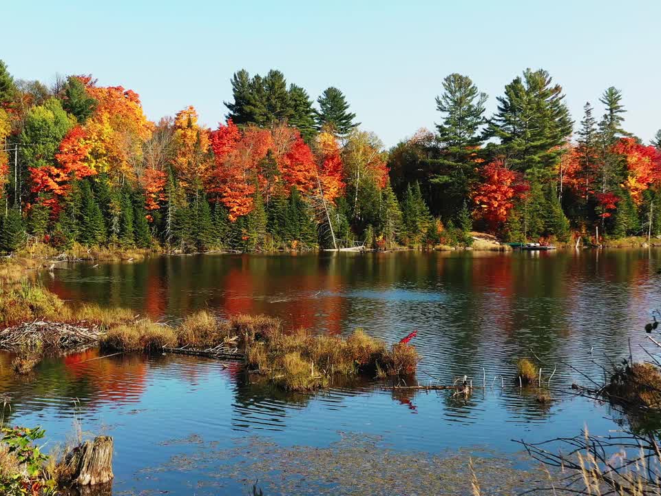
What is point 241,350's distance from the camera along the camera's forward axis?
2195 centimetres

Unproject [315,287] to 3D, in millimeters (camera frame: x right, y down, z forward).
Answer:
(-966, 2450, 42835)

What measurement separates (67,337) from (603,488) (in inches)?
720

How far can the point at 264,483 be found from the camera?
11400 millimetres

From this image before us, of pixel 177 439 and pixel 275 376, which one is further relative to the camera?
pixel 275 376

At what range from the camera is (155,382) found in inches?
726

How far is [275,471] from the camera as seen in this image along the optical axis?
12.0 meters

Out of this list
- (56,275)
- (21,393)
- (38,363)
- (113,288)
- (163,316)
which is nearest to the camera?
(21,393)

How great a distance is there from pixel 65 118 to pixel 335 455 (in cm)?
7196

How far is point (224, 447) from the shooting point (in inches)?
524

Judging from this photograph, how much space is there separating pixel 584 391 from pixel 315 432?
25.3 feet

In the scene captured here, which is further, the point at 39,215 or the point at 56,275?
the point at 39,215

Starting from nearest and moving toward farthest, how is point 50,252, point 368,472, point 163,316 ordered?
point 368,472 → point 163,316 → point 50,252

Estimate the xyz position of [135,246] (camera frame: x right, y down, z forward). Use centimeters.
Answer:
(-2055, -18, 7230)

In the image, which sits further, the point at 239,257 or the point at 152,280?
the point at 239,257

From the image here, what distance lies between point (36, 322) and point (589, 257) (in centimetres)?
5827

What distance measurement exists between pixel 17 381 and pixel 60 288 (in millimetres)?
23587

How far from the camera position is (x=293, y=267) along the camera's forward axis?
57680mm

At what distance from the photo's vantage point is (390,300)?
37.1 m

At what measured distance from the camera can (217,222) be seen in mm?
77373

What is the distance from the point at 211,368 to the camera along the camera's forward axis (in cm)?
2022

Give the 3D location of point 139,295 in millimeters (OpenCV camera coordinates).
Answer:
(-10377, 2600, 37303)

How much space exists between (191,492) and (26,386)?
844cm
